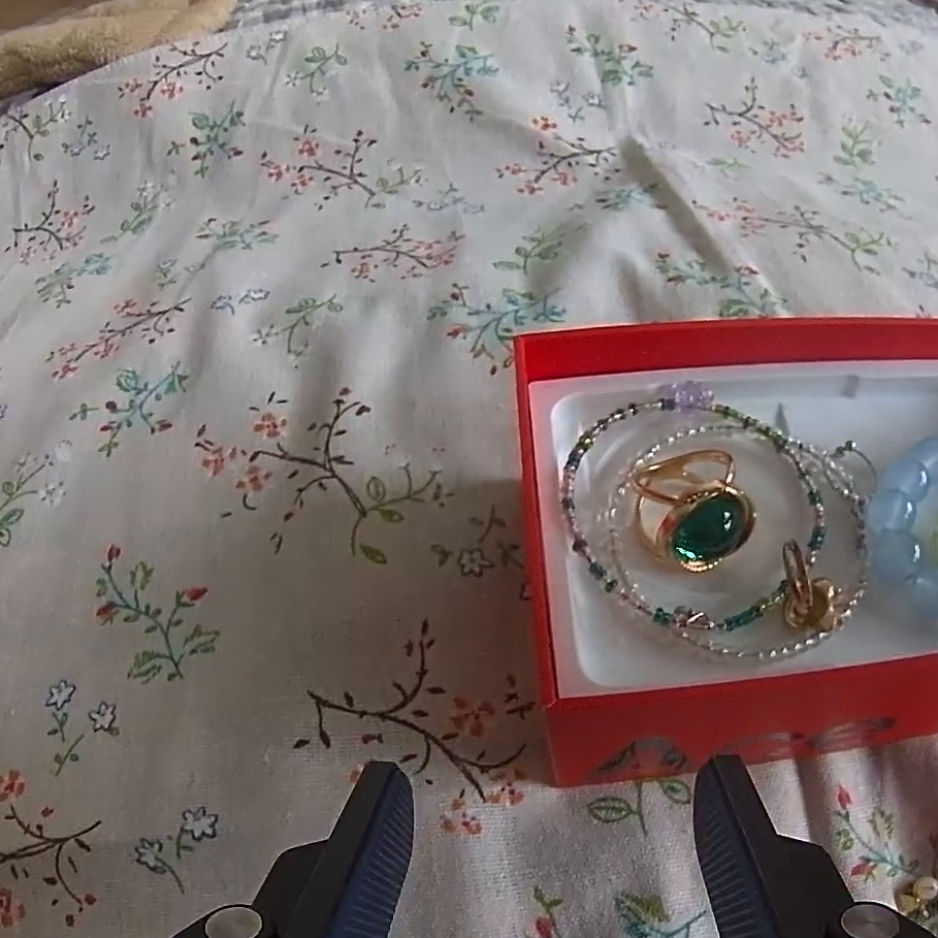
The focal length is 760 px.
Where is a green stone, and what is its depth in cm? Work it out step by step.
Pixel: (715, 525)
Edge pixels: (674, 557), (745, 505)
Size in the image = sqrt((745 - 674)**2 + (557 - 505)**2) = 88 px
True size ~ 1.9 cm
Depth = focal length * true size / size in the image = 760 * 1.9 / 88 = 16.4 cm
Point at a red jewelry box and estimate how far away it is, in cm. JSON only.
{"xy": [762, 712], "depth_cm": 14.0}
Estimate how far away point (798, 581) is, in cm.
16.0
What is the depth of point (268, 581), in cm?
19.5
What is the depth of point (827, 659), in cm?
15.3
